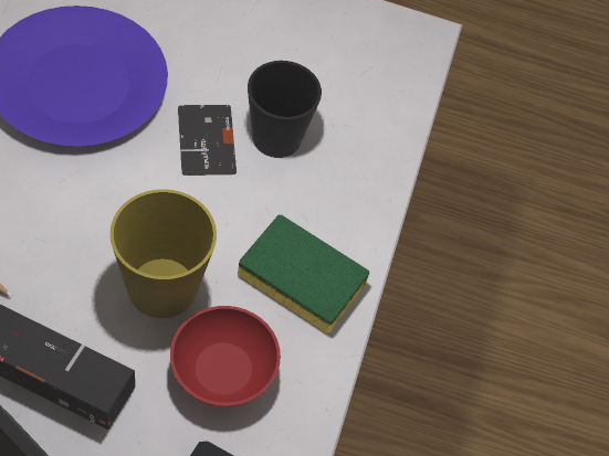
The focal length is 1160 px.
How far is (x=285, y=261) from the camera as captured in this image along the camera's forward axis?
107.7 centimetres

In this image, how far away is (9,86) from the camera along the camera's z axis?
1162mm

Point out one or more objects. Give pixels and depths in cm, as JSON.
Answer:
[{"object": "cup", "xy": [283, 98], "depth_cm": 116.8}, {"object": "plate", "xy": [76, 75], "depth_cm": 118.8}, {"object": "bowl", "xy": [224, 356], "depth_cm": 104.4}]

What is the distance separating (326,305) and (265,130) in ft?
0.613

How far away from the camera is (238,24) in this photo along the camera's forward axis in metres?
1.254

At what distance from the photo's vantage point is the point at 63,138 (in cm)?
113.1

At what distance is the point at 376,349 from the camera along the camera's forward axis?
2.057 meters

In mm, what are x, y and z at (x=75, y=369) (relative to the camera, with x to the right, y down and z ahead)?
(-193, 119, 985)

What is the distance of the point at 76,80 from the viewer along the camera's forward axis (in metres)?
1.185

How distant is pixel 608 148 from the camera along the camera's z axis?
7.734 ft

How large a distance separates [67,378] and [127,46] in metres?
0.387

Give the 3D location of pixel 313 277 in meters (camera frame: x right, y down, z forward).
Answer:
(0.008, 0.046, 1.072)

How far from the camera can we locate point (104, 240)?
1096 millimetres

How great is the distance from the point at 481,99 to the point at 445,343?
0.576 metres
